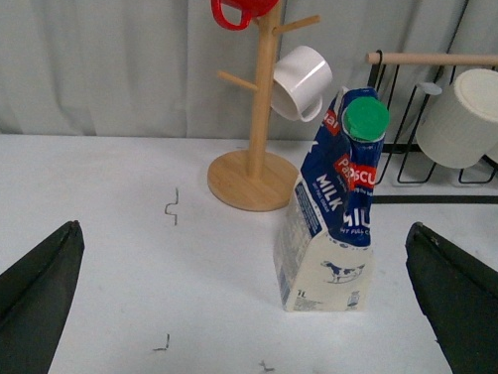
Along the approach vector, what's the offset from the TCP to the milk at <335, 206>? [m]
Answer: 0.170 m
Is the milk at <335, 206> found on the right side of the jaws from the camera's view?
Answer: yes
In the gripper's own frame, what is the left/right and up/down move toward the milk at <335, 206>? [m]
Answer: right: 0.099 m, then down: 0.133 m
